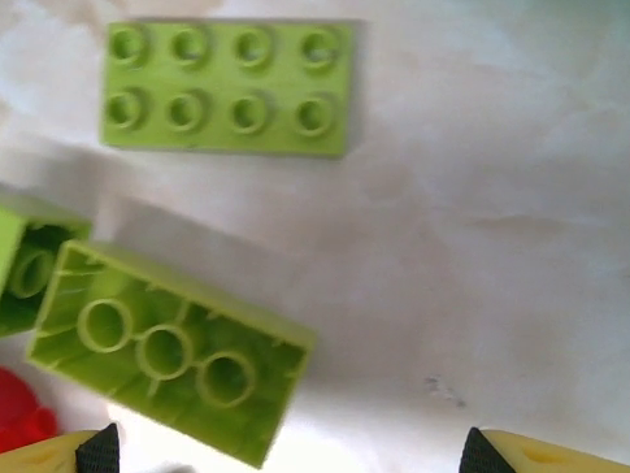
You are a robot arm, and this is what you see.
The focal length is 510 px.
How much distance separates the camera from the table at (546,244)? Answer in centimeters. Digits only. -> 13.3
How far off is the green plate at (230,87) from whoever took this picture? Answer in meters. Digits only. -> 0.128
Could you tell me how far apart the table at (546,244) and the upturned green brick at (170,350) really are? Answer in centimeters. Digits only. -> 9.8
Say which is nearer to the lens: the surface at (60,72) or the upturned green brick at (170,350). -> upturned green brick at (170,350)
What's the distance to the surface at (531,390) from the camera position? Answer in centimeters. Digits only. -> 13.2
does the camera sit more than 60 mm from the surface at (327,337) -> yes
